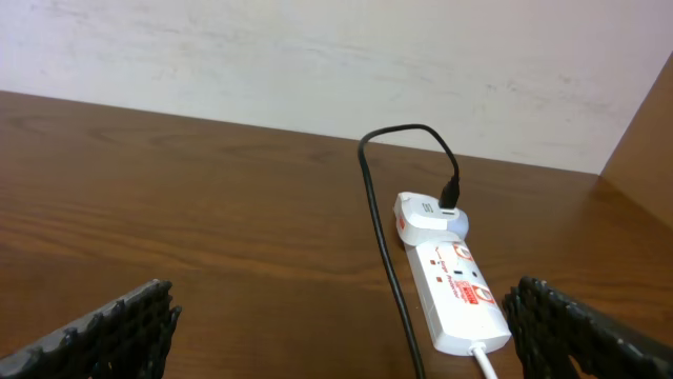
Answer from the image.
Q: Tell me how far into the scene the point at [354, 101] sits, measured from the camera. [m] Format: JSON
A: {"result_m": 0.594}
Q: Where along the depth axis is the socket at [452, 284], counting from the camera, in m? Format: JSON
A: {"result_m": 0.308}
Q: How far does the camera sit from the point at [116, 33], in m? Format: JSON
A: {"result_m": 0.538}
Q: Which is the closer of the two, the point at [77, 158] or the point at [49, 66]? Format: JSON
A: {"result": "point at [77, 158]"}
Q: Estimate the distance from the camera to the point at [595, 75]. [m] Format: JSON
A: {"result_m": 0.570}
Q: Let me know the depth of the point at [555, 178]. [m] Format: JSON
A: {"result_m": 0.614}
Q: The point at [207, 95]: more than 0.24 meters from the lens or not? Format: JSON
A: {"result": true}
